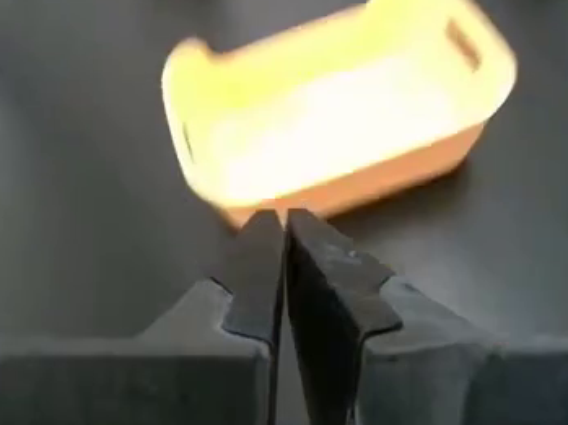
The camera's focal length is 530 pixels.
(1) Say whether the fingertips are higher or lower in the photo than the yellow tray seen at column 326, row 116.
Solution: Lower.
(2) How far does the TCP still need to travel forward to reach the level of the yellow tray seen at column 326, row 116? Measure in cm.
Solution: ~20.1 cm.
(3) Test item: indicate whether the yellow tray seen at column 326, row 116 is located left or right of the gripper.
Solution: Right.
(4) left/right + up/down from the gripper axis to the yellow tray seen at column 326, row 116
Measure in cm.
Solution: Right: 4.8 cm, down: 3.9 cm.
